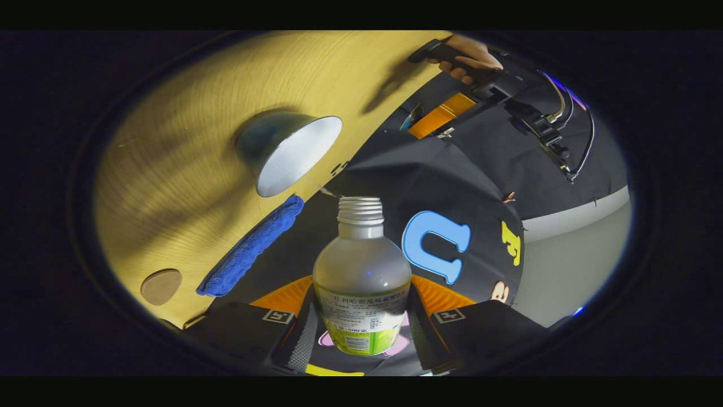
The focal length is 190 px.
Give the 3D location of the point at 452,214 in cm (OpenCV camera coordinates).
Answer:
(33.3, 2.3, 61.2)

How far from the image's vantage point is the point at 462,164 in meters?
0.581

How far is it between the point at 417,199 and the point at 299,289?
560 mm

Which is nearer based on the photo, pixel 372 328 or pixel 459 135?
pixel 372 328

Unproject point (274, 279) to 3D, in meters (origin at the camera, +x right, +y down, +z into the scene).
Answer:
(-0.270, 0.245, 0.466)

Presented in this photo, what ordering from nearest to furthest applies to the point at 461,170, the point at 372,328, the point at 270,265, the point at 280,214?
1. the point at 372,328
2. the point at 280,214
3. the point at 270,265
4. the point at 461,170

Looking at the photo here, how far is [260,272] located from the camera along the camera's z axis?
46.3 centimetres

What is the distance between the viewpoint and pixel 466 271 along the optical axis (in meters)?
0.569

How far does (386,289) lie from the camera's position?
0.307ft

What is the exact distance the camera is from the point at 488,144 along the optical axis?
0.546m

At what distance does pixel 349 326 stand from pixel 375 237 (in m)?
0.074

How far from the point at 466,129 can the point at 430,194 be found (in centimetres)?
34.5

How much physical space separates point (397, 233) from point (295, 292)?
513 mm

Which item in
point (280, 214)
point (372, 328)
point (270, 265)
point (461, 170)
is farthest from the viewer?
point (461, 170)

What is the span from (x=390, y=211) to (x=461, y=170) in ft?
1.056

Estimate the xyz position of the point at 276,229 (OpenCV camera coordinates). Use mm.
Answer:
(-183, 50, 351)

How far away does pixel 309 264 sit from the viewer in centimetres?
49.6

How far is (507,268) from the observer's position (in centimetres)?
59.6

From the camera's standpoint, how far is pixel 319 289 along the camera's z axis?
103 mm

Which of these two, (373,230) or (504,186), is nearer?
(373,230)

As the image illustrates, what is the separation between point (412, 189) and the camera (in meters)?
0.612

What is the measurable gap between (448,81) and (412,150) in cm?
42.1

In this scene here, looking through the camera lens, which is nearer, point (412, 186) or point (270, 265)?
point (270, 265)
